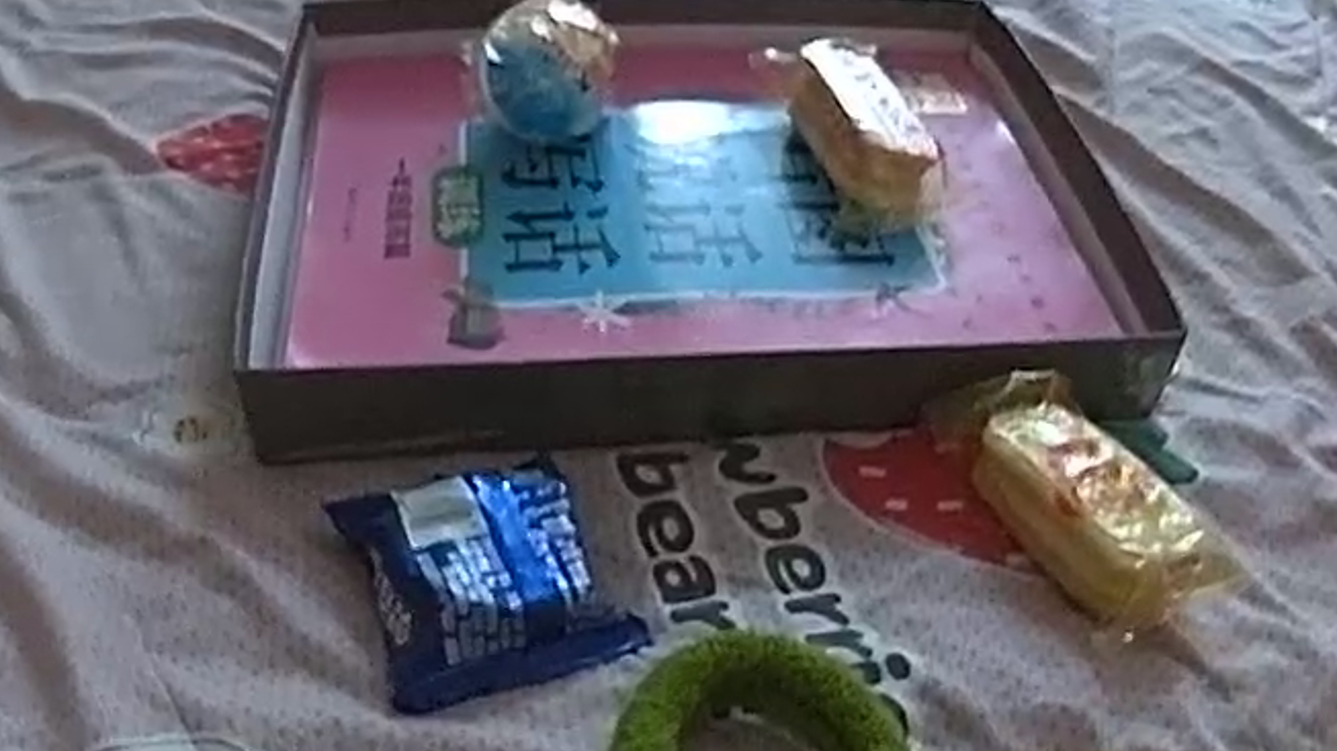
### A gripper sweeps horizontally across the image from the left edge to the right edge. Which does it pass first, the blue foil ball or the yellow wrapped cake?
the blue foil ball

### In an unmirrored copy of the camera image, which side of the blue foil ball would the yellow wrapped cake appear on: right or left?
right

